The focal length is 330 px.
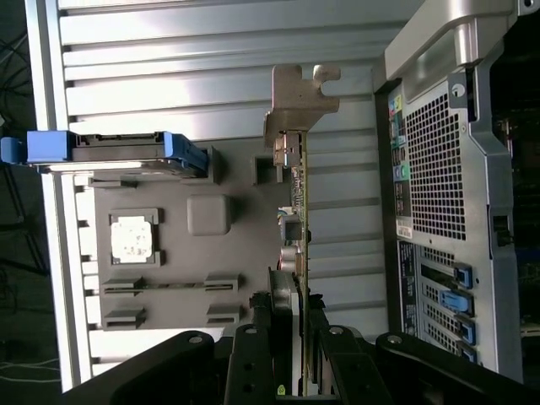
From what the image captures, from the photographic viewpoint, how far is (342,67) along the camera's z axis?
1.225 ft

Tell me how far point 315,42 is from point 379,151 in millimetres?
143

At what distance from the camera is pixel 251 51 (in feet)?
1.23

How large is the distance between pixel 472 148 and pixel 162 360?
0.745 ft

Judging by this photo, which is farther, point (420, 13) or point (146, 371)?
point (420, 13)

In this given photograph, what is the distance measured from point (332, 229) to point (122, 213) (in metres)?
0.23

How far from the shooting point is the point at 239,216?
1.230 feet

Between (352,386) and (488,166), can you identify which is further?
(488,166)

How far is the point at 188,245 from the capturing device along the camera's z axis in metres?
0.37

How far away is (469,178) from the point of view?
0.23 m

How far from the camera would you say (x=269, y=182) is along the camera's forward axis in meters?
0.35

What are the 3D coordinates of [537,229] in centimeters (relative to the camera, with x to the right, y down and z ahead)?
(29.5, 2.5, 36.1)

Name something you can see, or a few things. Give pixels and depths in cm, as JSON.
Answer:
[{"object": "thin dark gpu card", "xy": [297, 110], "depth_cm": 12.4}]

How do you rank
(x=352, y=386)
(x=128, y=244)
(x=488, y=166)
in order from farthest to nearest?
1. (x=128, y=244)
2. (x=488, y=166)
3. (x=352, y=386)

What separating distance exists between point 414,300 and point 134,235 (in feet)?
1.03

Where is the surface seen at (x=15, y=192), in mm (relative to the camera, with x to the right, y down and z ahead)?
(-926, -51, 1200)

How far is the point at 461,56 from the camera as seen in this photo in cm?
22.0

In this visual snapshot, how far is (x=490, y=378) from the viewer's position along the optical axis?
0.267 feet
